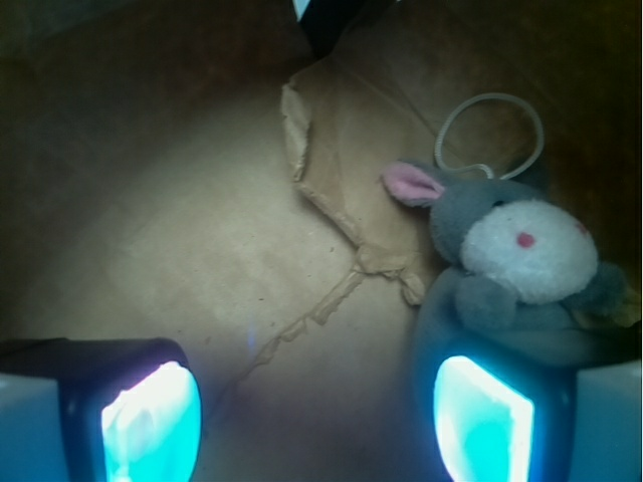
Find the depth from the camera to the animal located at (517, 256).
About 2.8 inches
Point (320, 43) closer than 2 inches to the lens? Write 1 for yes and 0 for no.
0
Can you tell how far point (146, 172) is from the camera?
About 4.3 inches
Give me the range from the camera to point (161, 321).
About 4.1 inches
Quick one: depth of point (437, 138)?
About 4.5 inches
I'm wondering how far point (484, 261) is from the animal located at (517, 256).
About 0.3 inches
